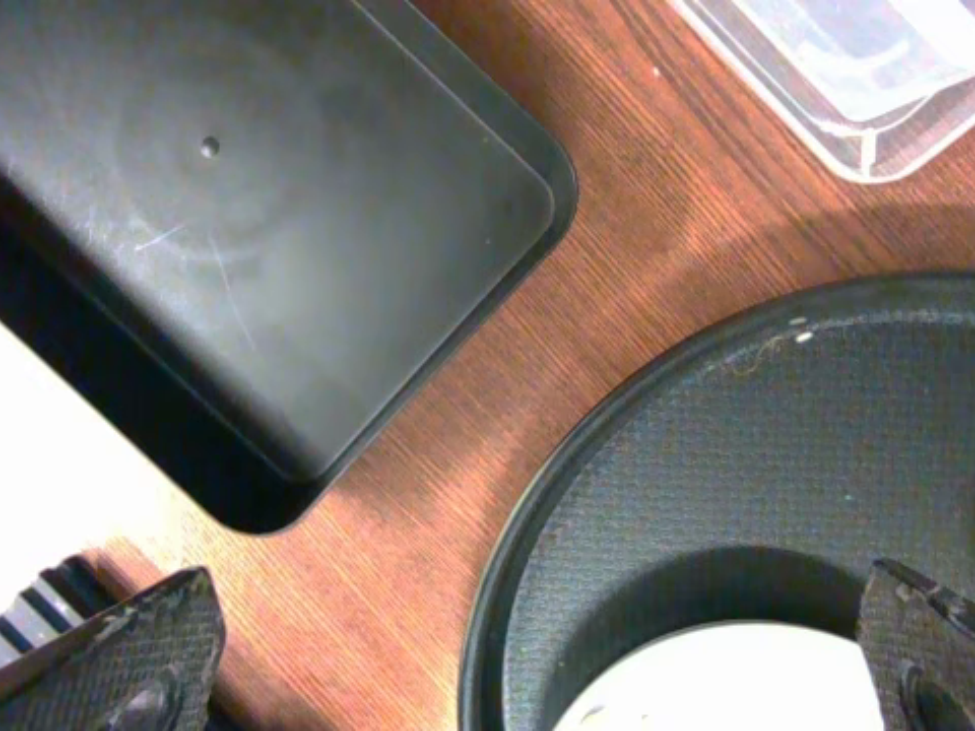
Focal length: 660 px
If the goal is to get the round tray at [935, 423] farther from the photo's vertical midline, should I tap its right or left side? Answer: left
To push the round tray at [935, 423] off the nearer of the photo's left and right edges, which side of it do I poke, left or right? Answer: left
